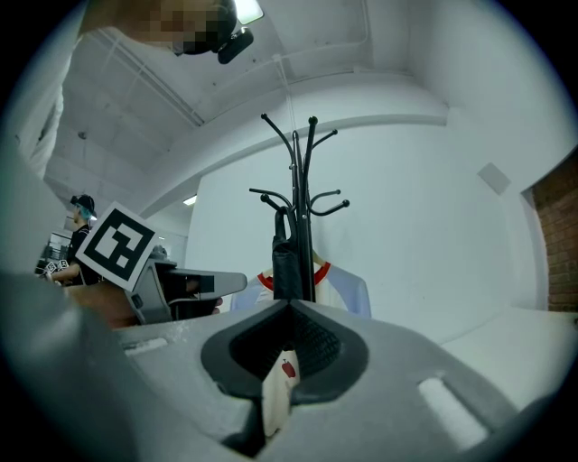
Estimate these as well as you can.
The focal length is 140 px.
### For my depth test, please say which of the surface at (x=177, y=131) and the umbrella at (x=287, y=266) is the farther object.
surface at (x=177, y=131)

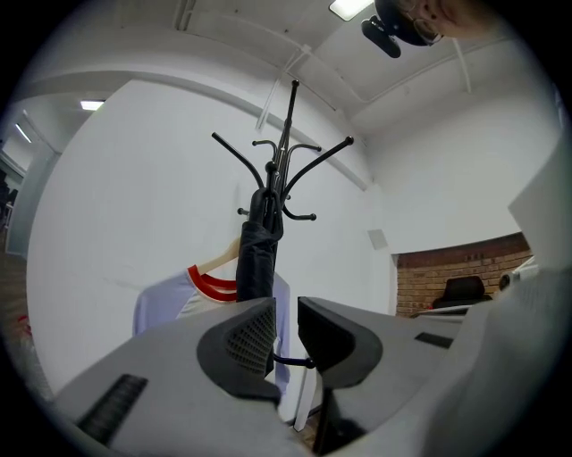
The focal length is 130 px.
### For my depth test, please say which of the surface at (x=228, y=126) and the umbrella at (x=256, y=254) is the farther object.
surface at (x=228, y=126)

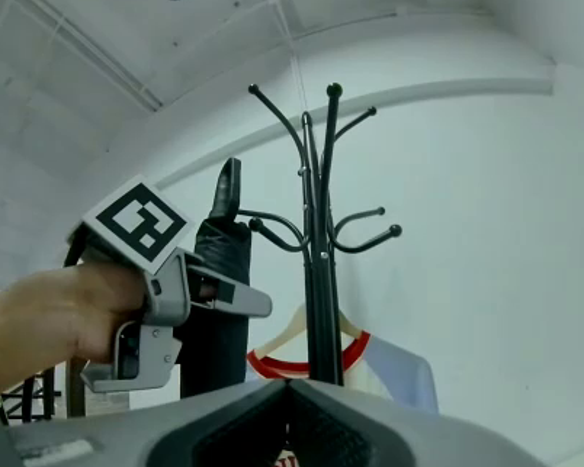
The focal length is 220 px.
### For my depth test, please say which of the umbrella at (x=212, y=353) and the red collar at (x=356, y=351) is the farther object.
red collar

